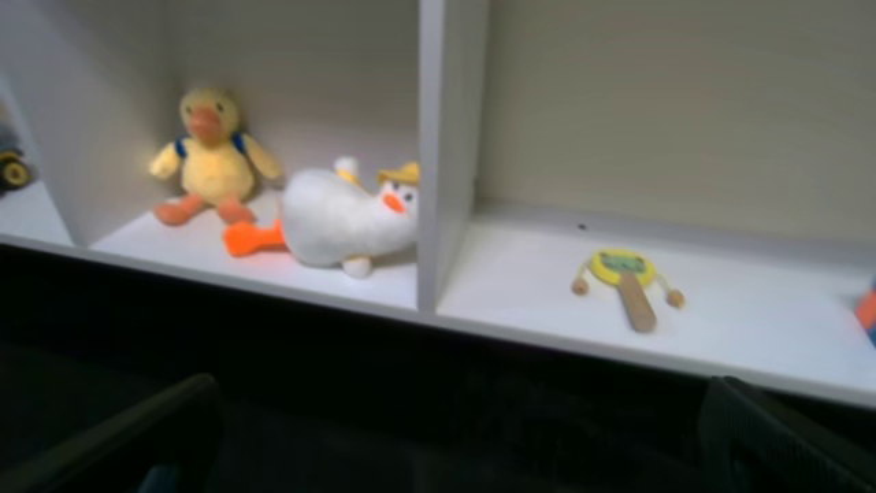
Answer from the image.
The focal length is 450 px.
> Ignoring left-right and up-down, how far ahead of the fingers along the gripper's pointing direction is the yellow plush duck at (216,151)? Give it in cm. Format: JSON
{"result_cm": 34}
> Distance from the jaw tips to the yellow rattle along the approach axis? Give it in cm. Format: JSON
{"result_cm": 24}
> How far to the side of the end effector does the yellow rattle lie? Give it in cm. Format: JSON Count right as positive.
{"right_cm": 14}
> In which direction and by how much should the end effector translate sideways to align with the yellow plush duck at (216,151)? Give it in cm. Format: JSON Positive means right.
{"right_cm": -22}
